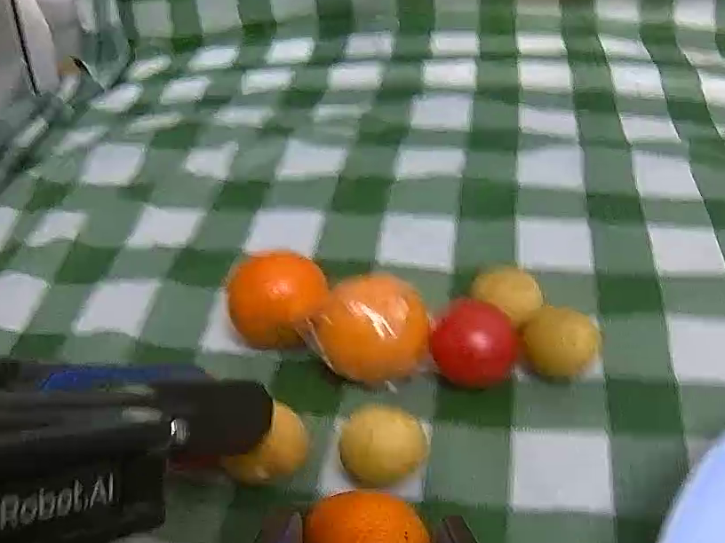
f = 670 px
Should the operator aim the camera further right or left to frame the tomato at <472, 340> in the middle?
right
If a spotlight crossed the photo starting at the right edge, would it light the tomato at <472, 340> after or before lighting the centre?
before
In top-left-origin pixel coordinates, is the y of the fruit at <383, 444> minus the y of the tomato at <472, 340> positive or negative?
positive
Trimming the image upward from its lower edge, which of the fruit at <383, 444> or the tomato at <472, 340> is the last to be trimmed off?
the tomato
